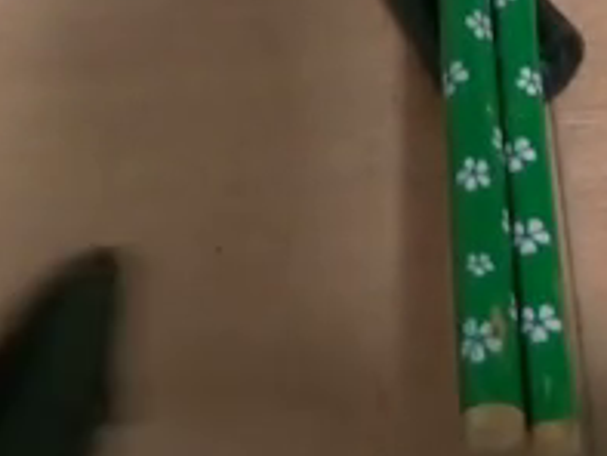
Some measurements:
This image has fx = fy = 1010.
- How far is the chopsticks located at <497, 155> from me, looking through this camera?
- around 153 mm
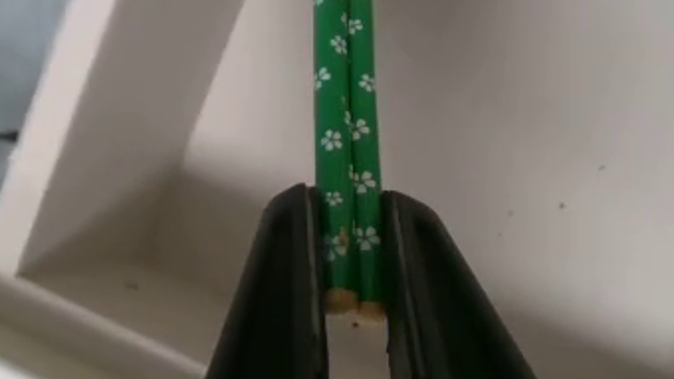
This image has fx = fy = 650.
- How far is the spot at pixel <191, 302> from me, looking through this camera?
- around 333 mm
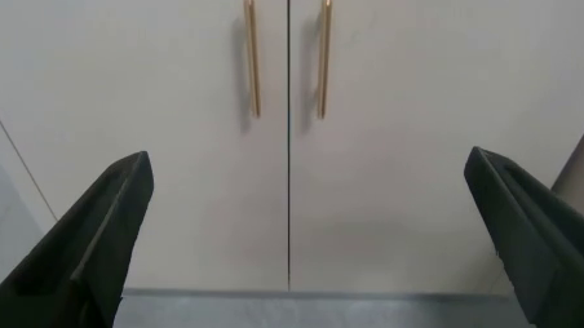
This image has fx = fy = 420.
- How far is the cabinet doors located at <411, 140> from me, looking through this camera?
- around 606 mm
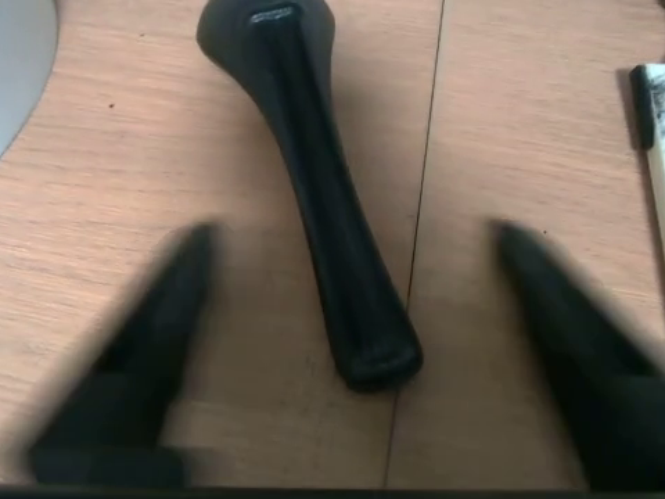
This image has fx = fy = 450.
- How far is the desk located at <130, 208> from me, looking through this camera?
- around 154 mm
